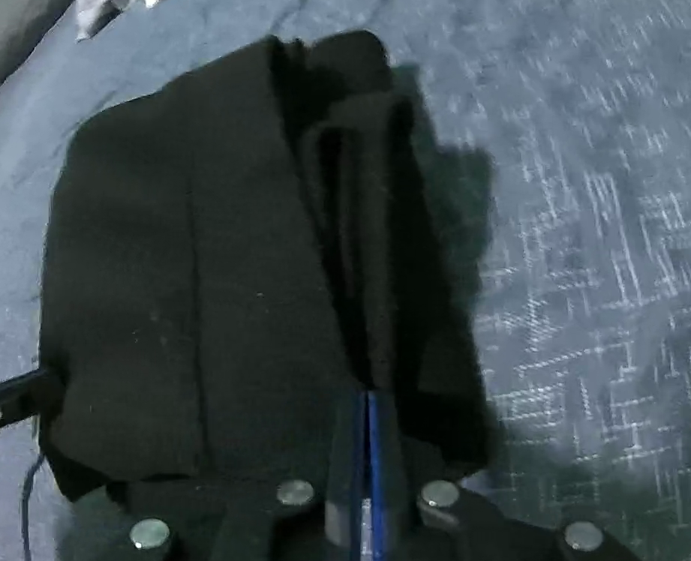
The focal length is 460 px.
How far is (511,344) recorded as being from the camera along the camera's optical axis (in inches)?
5.80

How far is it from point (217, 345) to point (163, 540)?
0.09m

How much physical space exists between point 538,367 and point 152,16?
21.40 inches

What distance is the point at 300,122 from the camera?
155 millimetres

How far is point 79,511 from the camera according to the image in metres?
0.26

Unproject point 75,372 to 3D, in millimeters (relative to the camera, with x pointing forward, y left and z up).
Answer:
(189, 127, -42)

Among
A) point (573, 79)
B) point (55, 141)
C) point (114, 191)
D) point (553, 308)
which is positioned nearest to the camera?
point (553, 308)

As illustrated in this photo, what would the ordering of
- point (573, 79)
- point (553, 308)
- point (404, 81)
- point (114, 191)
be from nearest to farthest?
point (553, 308) → point (573, 79) → point (114, 191) → point (404, 81)

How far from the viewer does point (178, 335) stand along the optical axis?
15.7cm

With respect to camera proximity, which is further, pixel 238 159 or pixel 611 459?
pixel 238 159

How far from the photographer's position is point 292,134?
149 millimetres

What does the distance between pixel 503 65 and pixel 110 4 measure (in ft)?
1.96

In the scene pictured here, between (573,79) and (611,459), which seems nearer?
(611,459)

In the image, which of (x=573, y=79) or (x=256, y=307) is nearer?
(x=256, y=307)

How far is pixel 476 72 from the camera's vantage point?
196 millimetres

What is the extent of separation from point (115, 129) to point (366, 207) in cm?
14.5

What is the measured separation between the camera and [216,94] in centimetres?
16.8

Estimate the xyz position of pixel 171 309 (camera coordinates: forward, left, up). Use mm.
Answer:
(161, 63, -10)

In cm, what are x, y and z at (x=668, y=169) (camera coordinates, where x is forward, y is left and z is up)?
(13.3, -11.4, 4.0)

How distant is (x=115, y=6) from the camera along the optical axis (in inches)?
20.39

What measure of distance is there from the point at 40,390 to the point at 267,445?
0.14 meters

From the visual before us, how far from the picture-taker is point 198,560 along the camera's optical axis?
62 mm

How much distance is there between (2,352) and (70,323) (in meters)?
0.35
